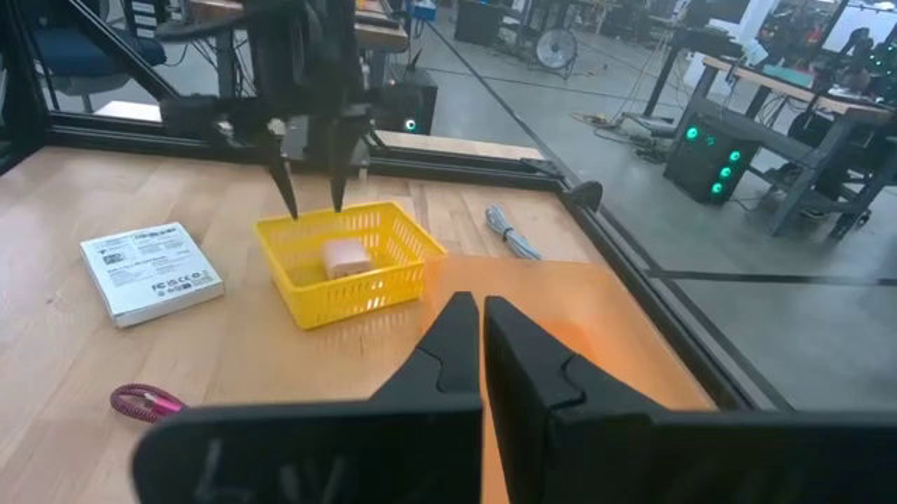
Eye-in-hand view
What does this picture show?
A robot workspace with a wooden tabletop holding a few small items, seen from behind a black gripper, with a workshop in the background.

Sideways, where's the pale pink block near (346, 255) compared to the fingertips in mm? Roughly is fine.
That's 109 mm left.

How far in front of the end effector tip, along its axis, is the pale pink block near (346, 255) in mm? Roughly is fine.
Approximately 322 mm.

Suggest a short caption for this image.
Robot grippers over a wooden worktable

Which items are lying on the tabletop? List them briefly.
Yellow basket with pink block, white box, grey cable bundle, pink-and-black cord, orange translucent sheet

